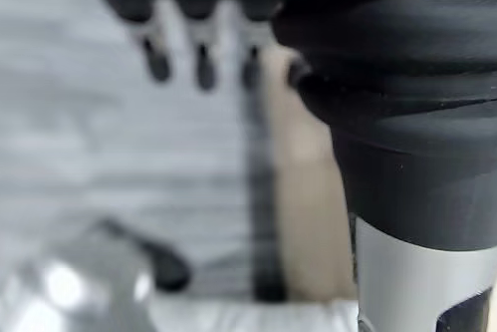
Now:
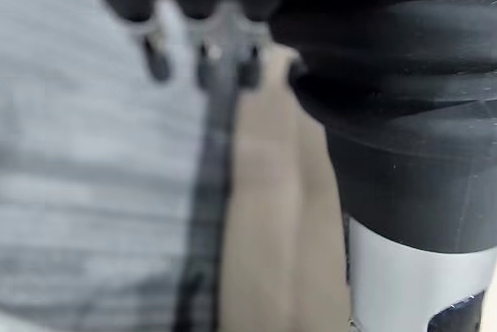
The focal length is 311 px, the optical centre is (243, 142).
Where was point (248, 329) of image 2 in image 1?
[307, 286]
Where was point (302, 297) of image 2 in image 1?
[338, 254]
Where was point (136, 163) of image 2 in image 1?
[198, 168]
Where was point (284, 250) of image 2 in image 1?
[320, 219]
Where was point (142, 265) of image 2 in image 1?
[218, 245]
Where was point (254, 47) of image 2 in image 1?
on the gripper
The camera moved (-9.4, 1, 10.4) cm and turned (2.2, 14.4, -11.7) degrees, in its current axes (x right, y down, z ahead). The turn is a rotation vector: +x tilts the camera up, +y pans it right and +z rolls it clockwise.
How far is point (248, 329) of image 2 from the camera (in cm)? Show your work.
In image 1: (307, 286)
Lens distortion: small
With the camera's turn undone = (307, 286) rotated by (-2.2, -14.4, 11.7) degrees = (197, 302)
Disparity in x = 197 - 248 = -51 px
Pixels from centre = 197 - 243 = -46 px
Depth = (focal length * move right - pixels from centre * move ahead) / disparity = (311 * (-9.4) - (-46) * 10.4) / (-51) = (-2923.4 - (-478.4)) / (-51) = -2445 / (-51) = 47.9 cm
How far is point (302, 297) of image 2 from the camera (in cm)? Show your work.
In image 1: (338, 254)
Lens distortion: small
With the camera's turn undone = (338, 254) rotated by (-2.2, -14.4, 11.7) degrees = (233, 272)
Disparity in x = 233 - 302 = -69 px
Pixels from centre = 233 - 243 = -10 px
Depth = (focal length * move right - pixels from centre * move ahead) / disparity = (311 * (-9.4) - (-10) * 10.4) / (-69) = (-2923.4 - (-104)) / (-69) = -2819.4 / (-69) = 40.9 cm
